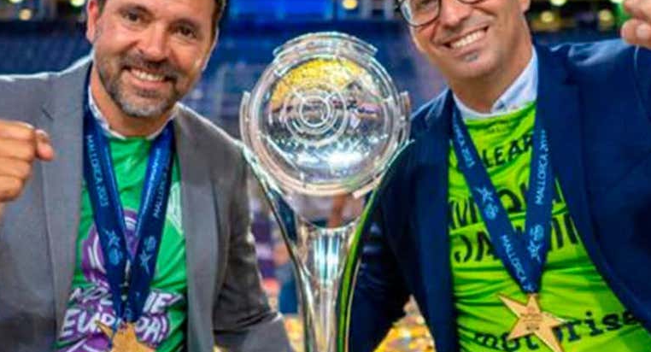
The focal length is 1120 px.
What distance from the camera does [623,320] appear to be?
1.95m

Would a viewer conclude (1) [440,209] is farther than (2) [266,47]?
No

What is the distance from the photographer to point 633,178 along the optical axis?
76.2 inches

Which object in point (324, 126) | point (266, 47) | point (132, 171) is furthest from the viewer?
point (266, 47)

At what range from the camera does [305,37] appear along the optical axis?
1763 millimetres

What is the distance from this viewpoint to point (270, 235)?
31.6 ft

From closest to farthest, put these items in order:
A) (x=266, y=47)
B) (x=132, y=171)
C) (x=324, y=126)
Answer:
1. (x=324, y=126)
2. (x=132, y=171)
3. (x=266, y=47)

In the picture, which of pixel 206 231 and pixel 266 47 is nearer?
pixel 206 231

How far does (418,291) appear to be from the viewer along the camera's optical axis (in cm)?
217

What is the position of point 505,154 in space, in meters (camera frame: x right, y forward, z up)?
(0.33, 2.05, 0.04)

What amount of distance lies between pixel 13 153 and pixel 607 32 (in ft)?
70.5

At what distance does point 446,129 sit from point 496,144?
4.1 inches

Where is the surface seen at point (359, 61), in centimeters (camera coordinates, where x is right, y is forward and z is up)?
(5, 175, 18)

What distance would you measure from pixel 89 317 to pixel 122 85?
1.32 ft

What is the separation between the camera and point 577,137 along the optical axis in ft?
6.43

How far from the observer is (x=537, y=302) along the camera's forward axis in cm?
196

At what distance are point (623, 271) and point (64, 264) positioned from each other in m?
0.94

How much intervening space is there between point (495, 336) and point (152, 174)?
0.68 meters

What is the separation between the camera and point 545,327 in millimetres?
1940

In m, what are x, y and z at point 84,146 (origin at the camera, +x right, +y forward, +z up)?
(-0.43, 2.00, 0.05)

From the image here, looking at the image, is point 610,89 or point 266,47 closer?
point 610,89

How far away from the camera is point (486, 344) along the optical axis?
202cm

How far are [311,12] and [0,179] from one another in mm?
22373
